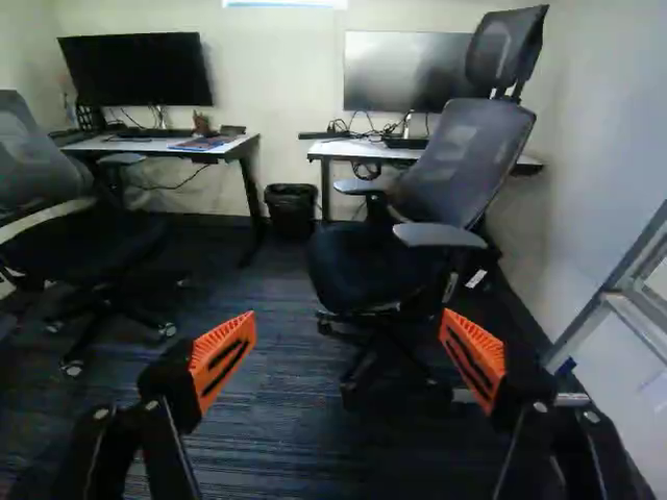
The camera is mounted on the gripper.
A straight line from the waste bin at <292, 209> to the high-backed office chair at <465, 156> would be 1.3 meters long.
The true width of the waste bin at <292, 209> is 0.3 meters.
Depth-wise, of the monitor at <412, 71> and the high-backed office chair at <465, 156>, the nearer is the high-backed office chair.
